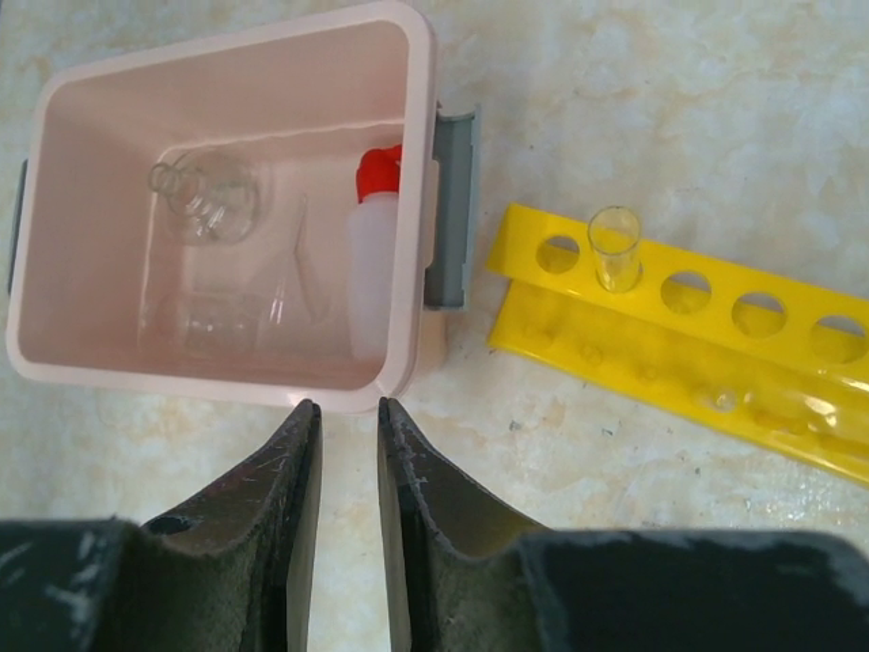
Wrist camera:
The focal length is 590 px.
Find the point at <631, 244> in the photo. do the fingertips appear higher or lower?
lower
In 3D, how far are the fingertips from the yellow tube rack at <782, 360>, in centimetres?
approx. 22.3 centimetres
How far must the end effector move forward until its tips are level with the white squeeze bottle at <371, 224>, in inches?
approx. 9.0 inches
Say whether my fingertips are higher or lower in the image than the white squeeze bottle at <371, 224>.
lower
